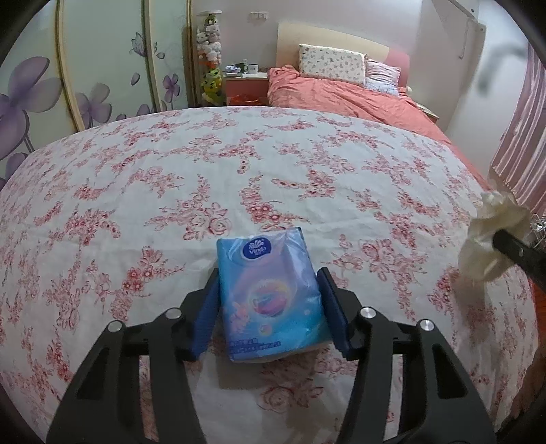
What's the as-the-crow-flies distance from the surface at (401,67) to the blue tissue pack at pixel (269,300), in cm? 265.7 cm
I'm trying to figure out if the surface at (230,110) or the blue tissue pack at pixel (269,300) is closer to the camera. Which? the blue tissue pack at pixel (269,300)
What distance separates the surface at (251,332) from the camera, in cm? 8.5 cm
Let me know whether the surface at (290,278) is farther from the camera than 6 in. no
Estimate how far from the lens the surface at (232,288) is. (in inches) 3.9 in
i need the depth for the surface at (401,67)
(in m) 1.486 m
